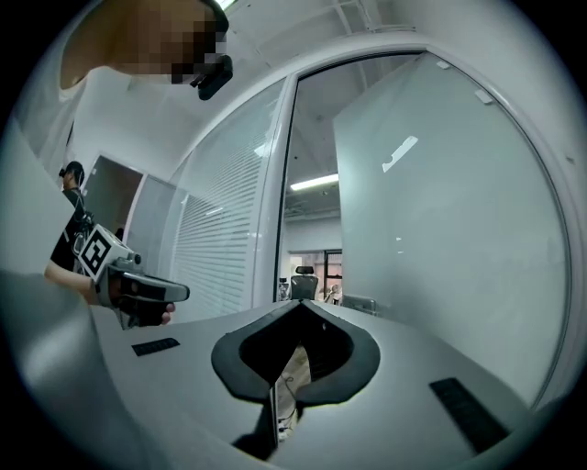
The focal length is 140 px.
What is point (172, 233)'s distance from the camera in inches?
33.18

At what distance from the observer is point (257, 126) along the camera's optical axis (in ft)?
1.924

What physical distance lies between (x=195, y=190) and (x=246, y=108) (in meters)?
0.714

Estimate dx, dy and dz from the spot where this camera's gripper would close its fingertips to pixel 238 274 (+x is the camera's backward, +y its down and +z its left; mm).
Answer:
(-275, 71, 160)

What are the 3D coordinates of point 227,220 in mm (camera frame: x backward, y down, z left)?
(-480, -44, 253)

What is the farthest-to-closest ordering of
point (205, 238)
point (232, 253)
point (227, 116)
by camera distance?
point (227, 116) > point (205, 238) > point (232, 253)

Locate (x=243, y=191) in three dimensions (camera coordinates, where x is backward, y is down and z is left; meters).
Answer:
(-0.471, -0.149, 0.187)

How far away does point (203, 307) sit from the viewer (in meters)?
0.455

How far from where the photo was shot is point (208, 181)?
689mm

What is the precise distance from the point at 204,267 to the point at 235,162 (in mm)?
484

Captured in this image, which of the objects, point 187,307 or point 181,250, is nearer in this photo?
point 187,307

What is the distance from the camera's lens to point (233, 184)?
0.524m

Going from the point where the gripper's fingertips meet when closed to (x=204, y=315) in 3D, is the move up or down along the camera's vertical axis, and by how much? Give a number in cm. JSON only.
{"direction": "down", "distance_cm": 27.2}

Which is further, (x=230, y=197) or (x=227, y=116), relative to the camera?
(x=227, y=116)

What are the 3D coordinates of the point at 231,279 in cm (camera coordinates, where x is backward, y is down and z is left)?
(-39.6, 14.5, 19.8)

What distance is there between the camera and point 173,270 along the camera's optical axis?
69.5 cm

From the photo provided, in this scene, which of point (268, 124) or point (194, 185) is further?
point (194, 185)

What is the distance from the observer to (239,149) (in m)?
0.601

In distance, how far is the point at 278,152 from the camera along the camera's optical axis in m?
0.424

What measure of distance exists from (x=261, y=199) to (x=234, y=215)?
0.141 m

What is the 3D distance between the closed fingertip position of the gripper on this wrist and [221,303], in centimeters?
42.4

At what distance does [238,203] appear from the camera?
0.466 meters

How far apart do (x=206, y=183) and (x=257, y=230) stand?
0.593m

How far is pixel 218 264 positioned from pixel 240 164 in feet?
1.374

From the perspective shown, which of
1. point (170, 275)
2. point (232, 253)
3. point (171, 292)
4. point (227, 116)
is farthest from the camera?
point (227, 116)

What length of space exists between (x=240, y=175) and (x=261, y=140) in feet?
0.571
